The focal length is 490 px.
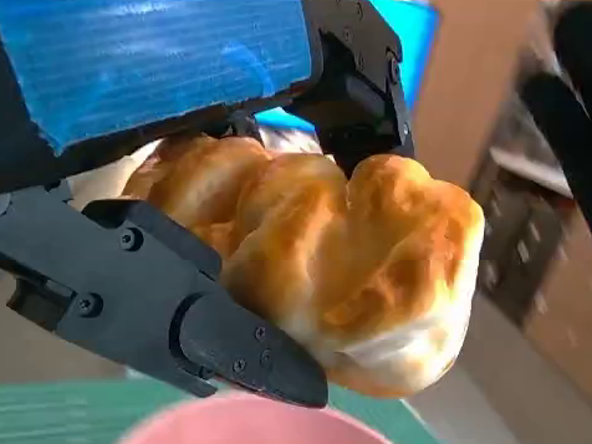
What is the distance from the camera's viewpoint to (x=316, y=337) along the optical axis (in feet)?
0.390

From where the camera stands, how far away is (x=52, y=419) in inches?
14.86

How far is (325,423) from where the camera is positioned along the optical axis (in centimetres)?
30.8

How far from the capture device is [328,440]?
1.007 feet

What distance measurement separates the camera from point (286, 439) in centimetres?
31.0

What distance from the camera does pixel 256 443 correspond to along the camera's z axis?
1.007 ft

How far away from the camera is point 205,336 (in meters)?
0.098

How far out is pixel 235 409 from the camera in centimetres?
30.2
